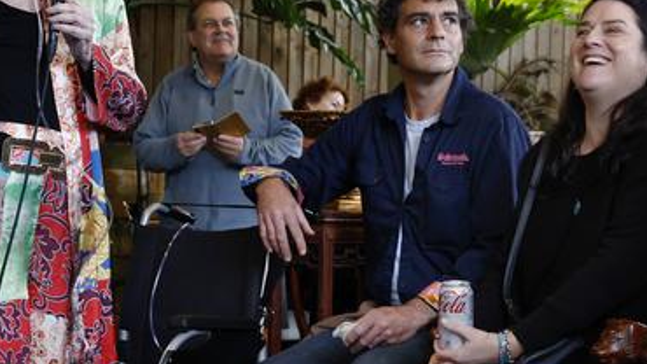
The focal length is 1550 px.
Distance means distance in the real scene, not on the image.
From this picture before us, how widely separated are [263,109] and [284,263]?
233 cm

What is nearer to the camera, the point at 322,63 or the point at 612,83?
the point at 612,83

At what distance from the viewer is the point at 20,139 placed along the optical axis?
320 centimetres

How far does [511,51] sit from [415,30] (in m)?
7.01

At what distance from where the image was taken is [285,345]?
562 cm

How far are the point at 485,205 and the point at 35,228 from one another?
1090mm

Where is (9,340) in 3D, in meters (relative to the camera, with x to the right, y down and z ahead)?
(-0.65, 0.33, 3.19)

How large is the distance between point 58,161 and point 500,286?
0.98 meters

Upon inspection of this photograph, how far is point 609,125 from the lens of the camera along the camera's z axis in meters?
3.17

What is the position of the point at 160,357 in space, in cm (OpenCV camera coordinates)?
(-42, 45, 395)

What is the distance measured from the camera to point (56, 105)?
10.6ft

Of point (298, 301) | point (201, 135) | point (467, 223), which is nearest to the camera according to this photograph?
point (467, 223)

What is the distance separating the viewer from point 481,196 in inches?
146

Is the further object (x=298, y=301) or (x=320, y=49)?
(x=320, y=49)

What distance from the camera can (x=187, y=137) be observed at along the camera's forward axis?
5.80 meters

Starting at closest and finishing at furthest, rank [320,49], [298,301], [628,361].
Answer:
[628,361] → [298,301] → [320,49]

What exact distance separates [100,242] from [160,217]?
98cm

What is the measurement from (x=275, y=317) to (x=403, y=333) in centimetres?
114

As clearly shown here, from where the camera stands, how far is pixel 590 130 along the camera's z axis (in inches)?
127

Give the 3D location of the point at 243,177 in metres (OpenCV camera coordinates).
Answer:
(-0.20, -0.01, 3.82)

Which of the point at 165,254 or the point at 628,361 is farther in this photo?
the point at 165,254

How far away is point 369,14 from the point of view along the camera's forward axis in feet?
31.6

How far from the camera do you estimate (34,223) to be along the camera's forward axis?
3.21 meters
